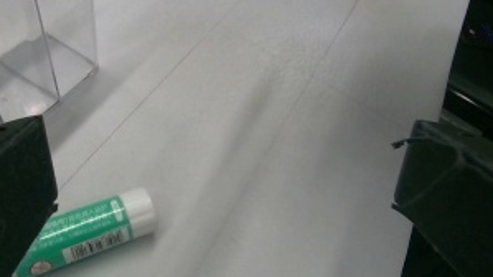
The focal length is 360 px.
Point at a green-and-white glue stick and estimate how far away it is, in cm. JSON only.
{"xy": [89, 234], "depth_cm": 17.5}
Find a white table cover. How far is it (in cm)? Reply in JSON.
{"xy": [279, 132], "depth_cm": 25.7}
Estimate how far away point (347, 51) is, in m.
0.32
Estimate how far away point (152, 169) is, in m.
0.23
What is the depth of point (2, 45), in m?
0.17
